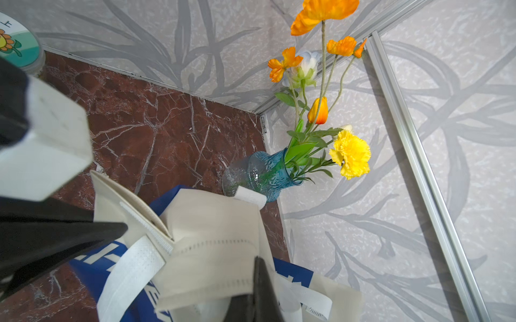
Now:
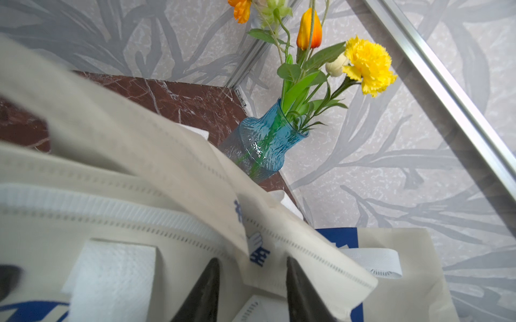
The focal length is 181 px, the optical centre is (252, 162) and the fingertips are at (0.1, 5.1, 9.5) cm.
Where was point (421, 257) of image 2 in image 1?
[348, 313]
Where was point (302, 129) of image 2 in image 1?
[297, 177]
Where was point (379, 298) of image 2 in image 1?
out of view
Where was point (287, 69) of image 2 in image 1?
[294, 133]
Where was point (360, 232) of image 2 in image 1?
[315, 277]
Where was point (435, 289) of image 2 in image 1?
out of view
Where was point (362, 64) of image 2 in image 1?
[342, 156]
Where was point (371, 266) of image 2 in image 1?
[310, 304]
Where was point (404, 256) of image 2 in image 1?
[336, 307]
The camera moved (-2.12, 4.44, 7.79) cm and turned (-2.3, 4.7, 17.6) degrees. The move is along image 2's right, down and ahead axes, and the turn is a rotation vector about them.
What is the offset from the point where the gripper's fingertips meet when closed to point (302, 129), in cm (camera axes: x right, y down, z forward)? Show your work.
Same point in image 1: (297, 177)
Lens distortion: small, but non-square pixels can throw off triangulation
Estimated depth: about 32.6 cm
Right of the camera: about 9.1 cm
Down from the camera: about -5.6 cm
From the fingertips = (right, down, depth) - fingertips = (9.1, -5.6, 32.6) - (0.1, 5.1, 9.5) = (9.0, -10.7, 23.1) cm
Would the fingertips close on that exact spot? no
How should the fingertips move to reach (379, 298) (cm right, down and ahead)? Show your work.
Same point in image 1: out of view, so can't triangulate
Estimated depth: about 19.9 cm
Right of the camera: about 14.0 cm
Down from the camera: about 14.0 cm
From the fingertips = (right, down, depth) - fingertips = (14.0, 14.0, 19.9) - (0.1, 5.1, 9.5) = (13.9, 8.9, 10.4) cm
Would the fingertips close on that exact spot? no
